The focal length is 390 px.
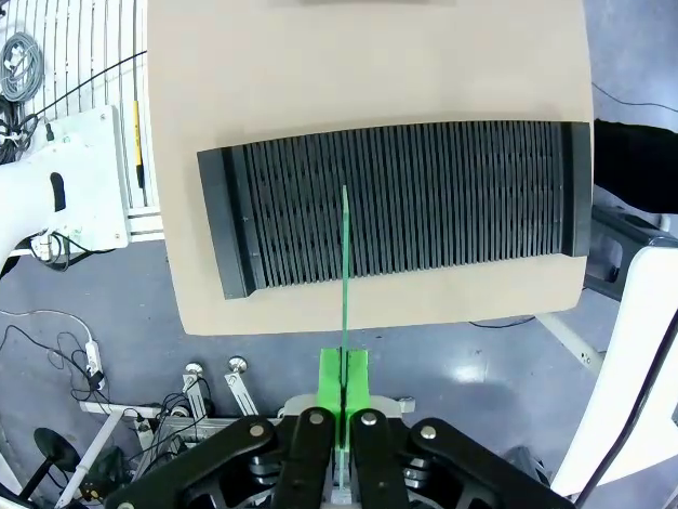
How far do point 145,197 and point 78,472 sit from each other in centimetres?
132.3

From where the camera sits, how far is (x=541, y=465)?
177.2cm

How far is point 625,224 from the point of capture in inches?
44.50

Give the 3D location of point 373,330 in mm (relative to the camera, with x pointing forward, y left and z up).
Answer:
(1520, -139, -304)

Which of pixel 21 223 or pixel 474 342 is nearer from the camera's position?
pixel 21 223

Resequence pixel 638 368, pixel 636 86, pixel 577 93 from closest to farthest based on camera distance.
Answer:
pixel 577 93, pixel 638 368, pixel 636 86

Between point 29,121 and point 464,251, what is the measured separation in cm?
78.6

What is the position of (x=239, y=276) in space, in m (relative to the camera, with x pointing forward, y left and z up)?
(0.445, 0.117, -0.026)

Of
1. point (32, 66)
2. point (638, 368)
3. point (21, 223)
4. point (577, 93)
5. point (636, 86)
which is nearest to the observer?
point (21, 223)

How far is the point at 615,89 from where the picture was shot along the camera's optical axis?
4.118 feet

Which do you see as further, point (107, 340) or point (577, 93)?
point (107, 340)

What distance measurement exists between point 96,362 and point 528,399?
208.4 cm

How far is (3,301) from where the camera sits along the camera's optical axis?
1.449 meters

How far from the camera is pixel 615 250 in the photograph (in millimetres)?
1423

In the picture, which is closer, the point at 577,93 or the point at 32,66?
the point at 577,93

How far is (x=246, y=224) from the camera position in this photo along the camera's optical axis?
1.475 ft

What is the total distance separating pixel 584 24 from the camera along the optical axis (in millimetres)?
401

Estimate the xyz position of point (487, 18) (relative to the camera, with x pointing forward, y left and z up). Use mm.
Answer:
(407, -190, 304)

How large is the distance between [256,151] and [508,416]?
5.957ft

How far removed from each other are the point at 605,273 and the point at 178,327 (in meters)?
1.878

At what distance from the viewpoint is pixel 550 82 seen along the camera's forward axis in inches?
16.95

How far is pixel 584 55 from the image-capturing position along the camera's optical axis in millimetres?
416

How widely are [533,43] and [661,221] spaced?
1.655 metres
